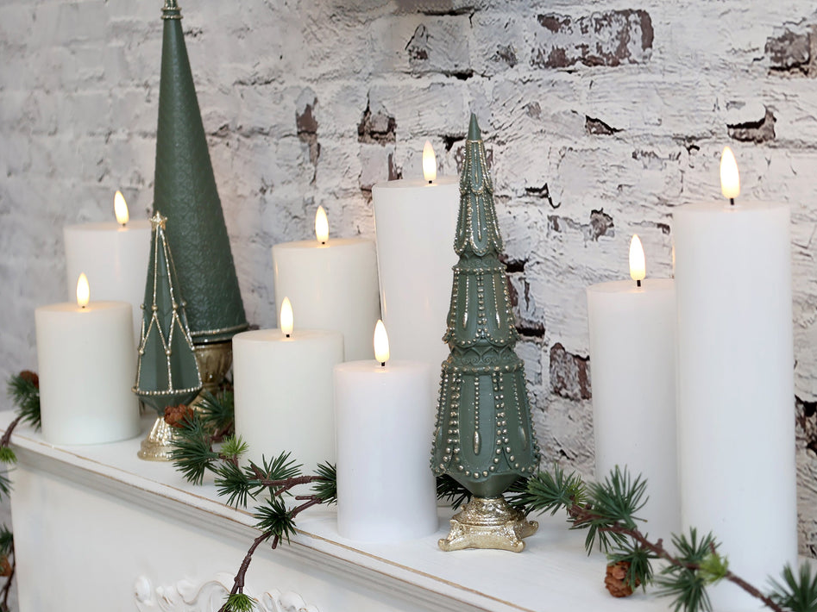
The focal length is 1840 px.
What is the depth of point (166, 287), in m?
1.646
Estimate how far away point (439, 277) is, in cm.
147.6
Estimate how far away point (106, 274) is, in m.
1.791
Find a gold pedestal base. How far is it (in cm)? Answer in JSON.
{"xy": [488, 527], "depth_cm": 135.9}
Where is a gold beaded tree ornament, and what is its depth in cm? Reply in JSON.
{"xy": [484, 376], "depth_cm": 134.1}
